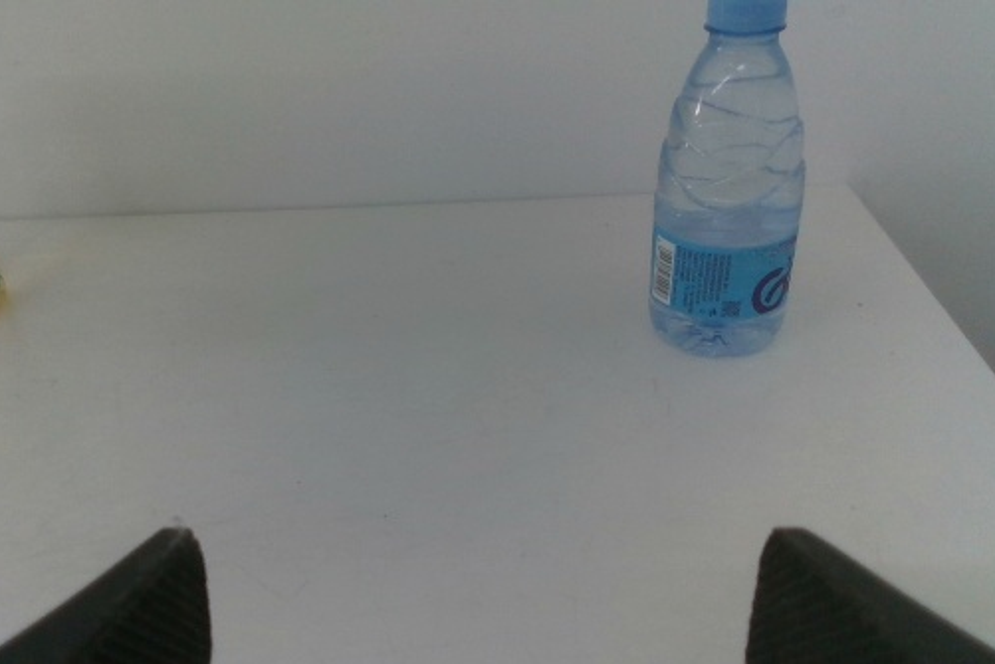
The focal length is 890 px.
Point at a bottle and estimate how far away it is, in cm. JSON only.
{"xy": [734, 169], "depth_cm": 39.2}
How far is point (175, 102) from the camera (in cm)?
60.8
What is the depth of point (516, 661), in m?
0.29
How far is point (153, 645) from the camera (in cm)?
10.0
